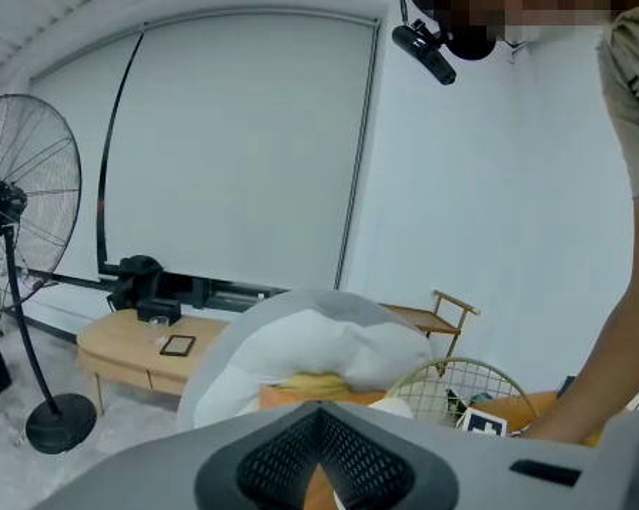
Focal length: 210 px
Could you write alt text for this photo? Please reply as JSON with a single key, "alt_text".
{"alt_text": "Wide-angle view past a dark gripper of a white room with a covered window, a standing fan, wooden furniture, a pale padded seat and a person's arm reaching down on the right."}
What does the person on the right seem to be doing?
Reaching down near the wire basket
Compute the norm of the vector from the spot at (334,245) to the low wooden table at (137,348).
Close to 3.7 feet.
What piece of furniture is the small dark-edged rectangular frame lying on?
a wooden table
Report the depth value at the low wooden table at (137,348).
I'd say 2.2 feet.
